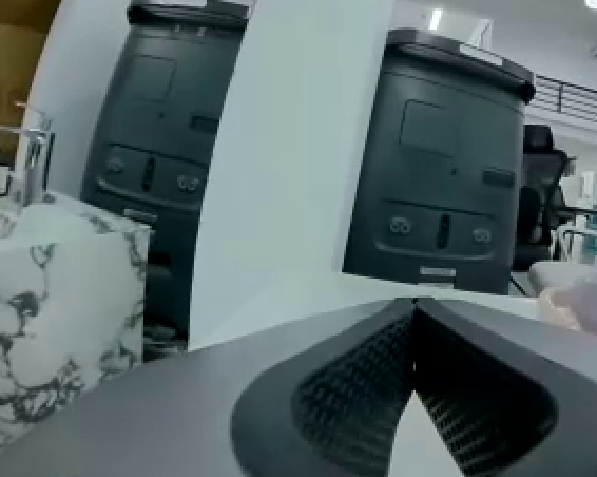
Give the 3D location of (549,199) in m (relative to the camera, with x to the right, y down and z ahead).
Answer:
(1.300, -0.133, 1.336)

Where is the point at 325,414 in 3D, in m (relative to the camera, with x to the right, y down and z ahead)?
(0.005, 0.045, 0.082)

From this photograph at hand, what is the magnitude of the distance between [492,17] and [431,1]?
131.8 cm

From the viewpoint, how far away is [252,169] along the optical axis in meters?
0.47

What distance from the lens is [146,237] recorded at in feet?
1.79

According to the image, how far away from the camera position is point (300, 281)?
463 mm

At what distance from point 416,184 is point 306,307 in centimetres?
46.2

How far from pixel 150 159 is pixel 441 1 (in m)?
6.28

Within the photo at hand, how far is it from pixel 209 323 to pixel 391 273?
1.379 feet

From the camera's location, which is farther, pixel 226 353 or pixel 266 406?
pixel 226 353

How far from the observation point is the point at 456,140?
0.69 m

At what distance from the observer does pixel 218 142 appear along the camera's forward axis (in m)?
0.48

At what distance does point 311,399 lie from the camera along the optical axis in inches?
3.04

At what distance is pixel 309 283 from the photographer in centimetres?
45.8

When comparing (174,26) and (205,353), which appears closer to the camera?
(205,353)

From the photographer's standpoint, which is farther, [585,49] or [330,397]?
[585,49]

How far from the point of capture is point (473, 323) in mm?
87

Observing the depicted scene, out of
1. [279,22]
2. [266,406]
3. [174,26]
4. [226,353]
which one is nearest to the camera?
[266,406]

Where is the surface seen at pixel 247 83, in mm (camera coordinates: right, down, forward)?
(-86, -224, 453)

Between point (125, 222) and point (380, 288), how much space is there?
41.3 cm

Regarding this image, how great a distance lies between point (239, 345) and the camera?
93 millimetres

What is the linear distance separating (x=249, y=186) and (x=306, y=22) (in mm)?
264

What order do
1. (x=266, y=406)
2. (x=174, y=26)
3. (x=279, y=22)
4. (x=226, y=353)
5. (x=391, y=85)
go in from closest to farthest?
(x=266, y=406) → (x=226, y=353) → (x=279, y=22) → (x=391, y=85) → (x=174, y=26)
